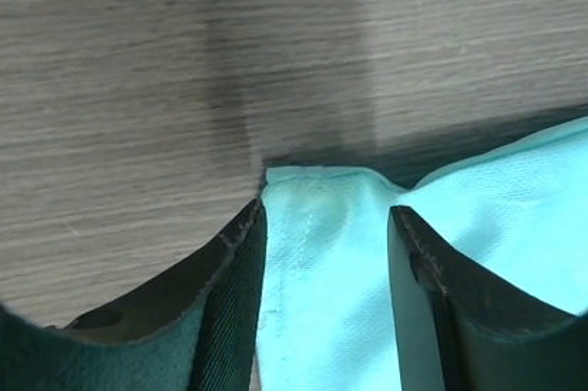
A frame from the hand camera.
The gripper tips — how far from the cloth seen at (328, 266)? Measure in cm.
Answer:
3.7
